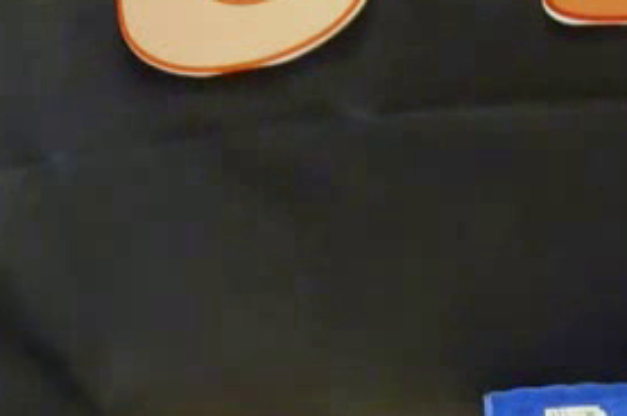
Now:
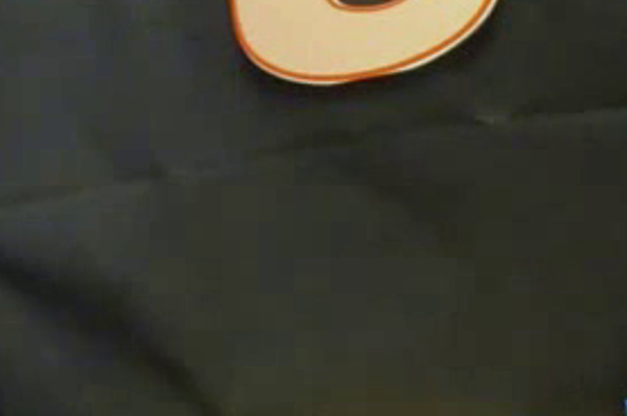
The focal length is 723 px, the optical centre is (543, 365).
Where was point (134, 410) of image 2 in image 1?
[10, 396]
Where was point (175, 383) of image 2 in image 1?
[50, 370]
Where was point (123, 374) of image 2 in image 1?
[0, 360]
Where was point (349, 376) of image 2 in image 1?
[212, 367]
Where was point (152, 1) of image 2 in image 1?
out of view
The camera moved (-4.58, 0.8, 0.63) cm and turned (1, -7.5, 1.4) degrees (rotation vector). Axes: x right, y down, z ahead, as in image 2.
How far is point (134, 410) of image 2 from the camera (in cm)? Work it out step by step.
In image 1: (10, 396)
Lens distortion: too large to triangulate
Depth ≈ 66.8 cm
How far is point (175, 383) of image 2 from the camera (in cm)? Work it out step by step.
In image 1: (50, 370)
Lens distortion: too large to triangulate
Depth ≈ 67.6 cm
